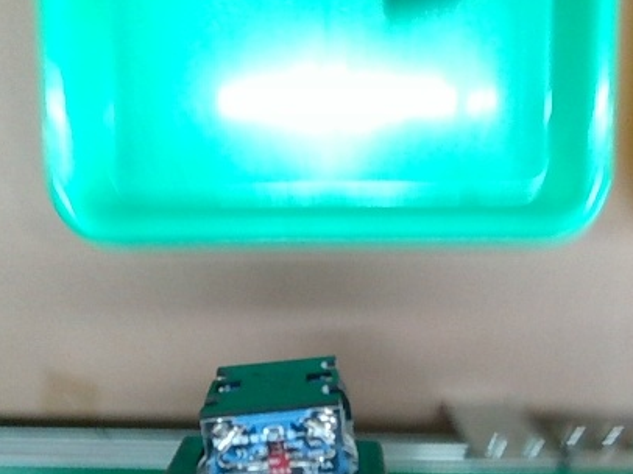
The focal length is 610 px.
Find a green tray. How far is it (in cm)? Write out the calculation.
Pixel: (244, 94)
Edges: (42, 62), (615, 62)
Size in pixels = 615 - 42 = 573 px
True size ≈ 25.3 cm
Distance from the camera = focal length × true size / size in pixels = 610 × 25.3 / 573 = 26.9 cm
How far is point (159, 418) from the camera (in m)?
0.309
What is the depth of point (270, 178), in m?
0.293
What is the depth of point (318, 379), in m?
0.155
